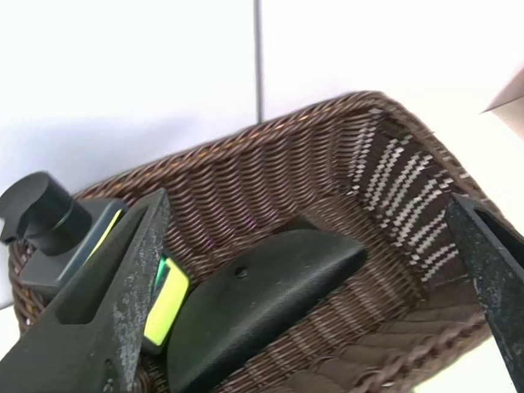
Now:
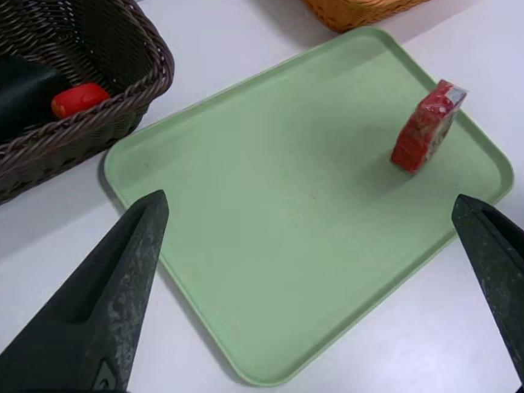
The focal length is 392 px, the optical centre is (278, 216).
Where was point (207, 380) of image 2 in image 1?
out of view
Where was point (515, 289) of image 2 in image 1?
on the gripper
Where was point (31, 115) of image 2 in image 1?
[327, 293]
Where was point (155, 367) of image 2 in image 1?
out of view
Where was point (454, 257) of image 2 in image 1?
out of view
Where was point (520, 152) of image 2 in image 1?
out of view
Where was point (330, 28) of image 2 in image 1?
out of view
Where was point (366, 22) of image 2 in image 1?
out of view
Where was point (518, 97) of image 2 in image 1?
out of view
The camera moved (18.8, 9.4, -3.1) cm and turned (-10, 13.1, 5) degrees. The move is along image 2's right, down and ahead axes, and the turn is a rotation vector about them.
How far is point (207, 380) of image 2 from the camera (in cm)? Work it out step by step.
Same point in image 1: out of view, so can't triangulate
Depth: about 31.9 cm
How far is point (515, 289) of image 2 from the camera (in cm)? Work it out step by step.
Same point in image 1: it moves with the camera, so can't triangulate
Depth: about 9.2 cm
